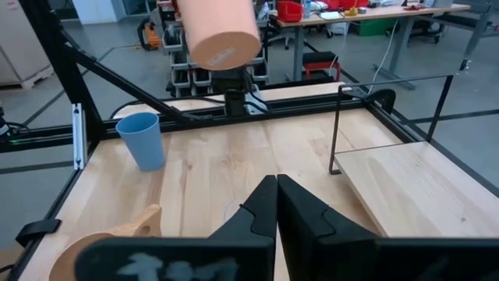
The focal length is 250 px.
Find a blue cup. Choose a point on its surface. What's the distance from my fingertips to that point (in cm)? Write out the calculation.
Where the fingertips would meet: pixel (275, 184), depth ≈ 10.9 cm
Blue cup: pixel (137, 137), depth ≈ 47.1 cm
Ahead = object depth − fingertip depth = 47.1 − 10.9 = 36.2 cm
Right of the fingertips ≈ -22.3 cm
Down from the fingertips ≈ -2.6 cm
Distance = √(ahead² + right² + down²) = √(36.2² + (-22.3)² + (-2.6)²) = 42.6 cm
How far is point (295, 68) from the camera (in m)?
2.642
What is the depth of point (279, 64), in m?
3.340
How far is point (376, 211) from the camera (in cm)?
36.7
